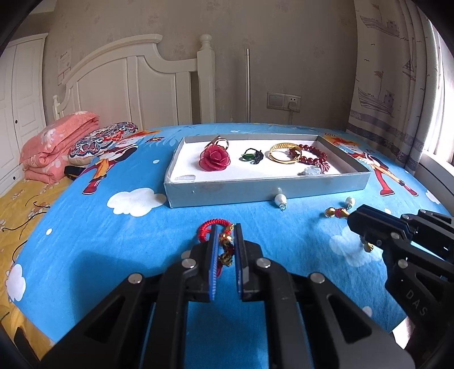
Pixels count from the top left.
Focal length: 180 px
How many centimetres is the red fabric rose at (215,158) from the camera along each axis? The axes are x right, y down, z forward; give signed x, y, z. [-1.6, -4.2, 25.5]
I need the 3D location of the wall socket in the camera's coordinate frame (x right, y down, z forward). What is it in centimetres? [25.2, -43.1, 77.5]
